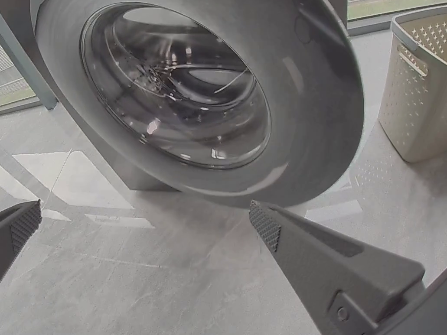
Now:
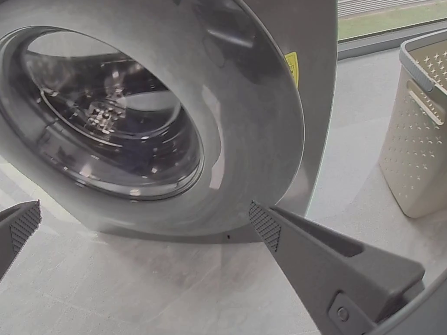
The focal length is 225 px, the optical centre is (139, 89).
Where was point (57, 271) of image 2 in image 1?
[101, 232]
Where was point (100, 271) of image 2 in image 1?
[145, 225]
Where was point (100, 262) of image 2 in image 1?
[144, 217]
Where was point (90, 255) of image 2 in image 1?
[133, 213]
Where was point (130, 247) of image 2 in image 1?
[171, 201]
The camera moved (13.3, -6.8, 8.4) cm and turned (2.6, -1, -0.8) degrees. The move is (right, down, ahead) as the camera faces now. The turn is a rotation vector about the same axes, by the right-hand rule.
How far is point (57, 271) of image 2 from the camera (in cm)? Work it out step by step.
In image 1: (101, 232)
Lens distortion: too large to triangulate
Depth by eye: about 55.7 cm
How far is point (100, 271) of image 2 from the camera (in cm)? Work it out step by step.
In image 1: (145, 225)
Lens distortion: too large to triangulate
Depth by eye: about 52.6 cm
